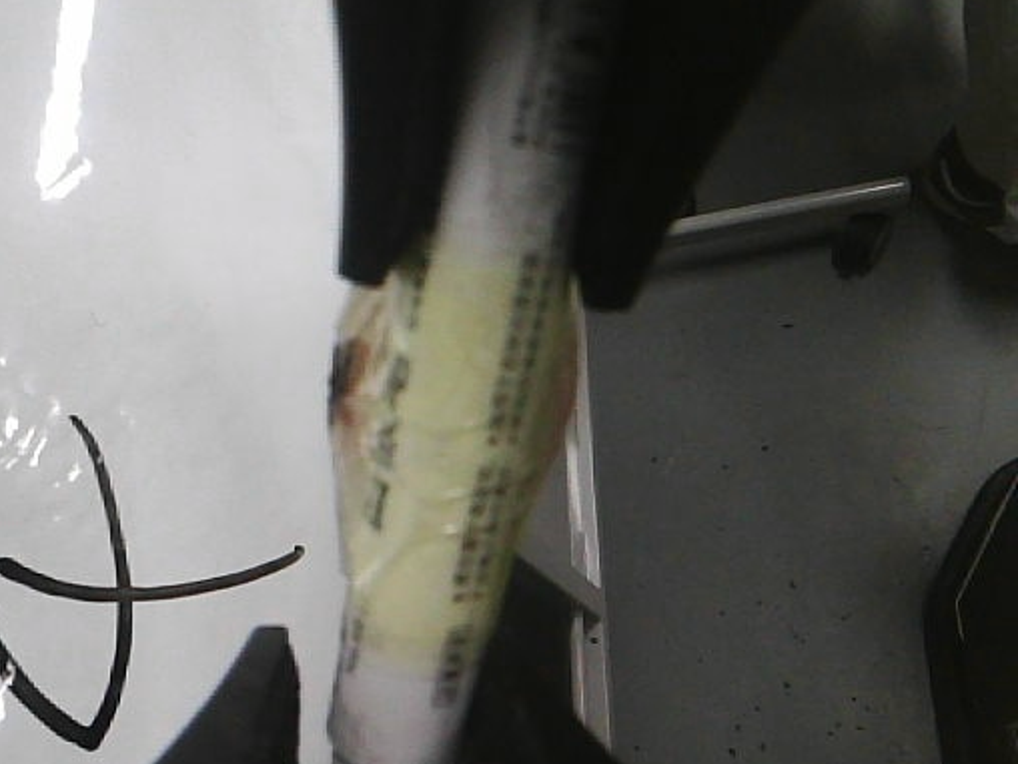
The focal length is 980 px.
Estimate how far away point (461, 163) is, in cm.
8.3
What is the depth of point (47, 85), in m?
0.258
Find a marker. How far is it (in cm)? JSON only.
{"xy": [453, 357], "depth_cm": 9.0}
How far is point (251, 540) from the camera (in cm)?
24.8
